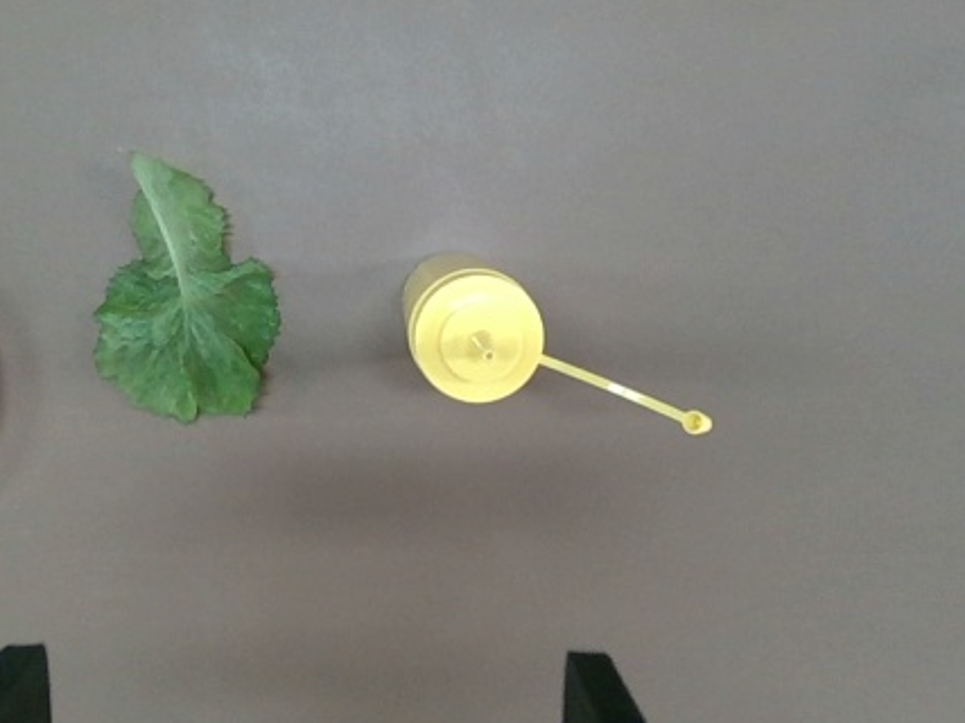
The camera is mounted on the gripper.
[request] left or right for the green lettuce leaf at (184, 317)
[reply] left
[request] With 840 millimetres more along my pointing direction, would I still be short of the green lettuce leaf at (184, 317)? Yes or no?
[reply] no
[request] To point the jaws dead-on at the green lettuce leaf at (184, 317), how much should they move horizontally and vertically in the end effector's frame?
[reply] left 107 millimetres, up 37 millimetres
